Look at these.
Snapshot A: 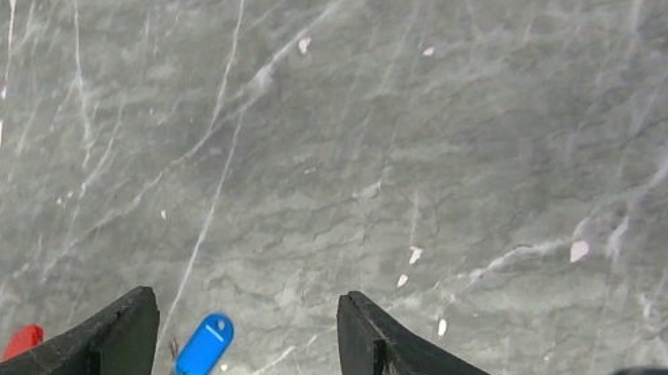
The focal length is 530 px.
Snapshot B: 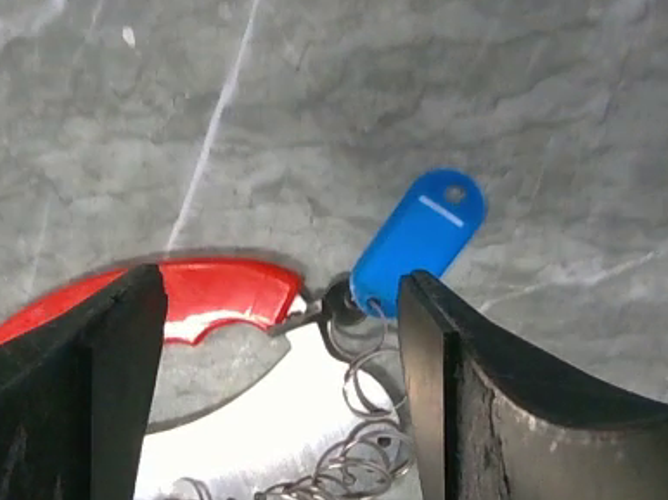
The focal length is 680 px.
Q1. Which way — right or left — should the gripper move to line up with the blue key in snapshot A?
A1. left

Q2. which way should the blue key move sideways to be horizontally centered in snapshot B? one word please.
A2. left

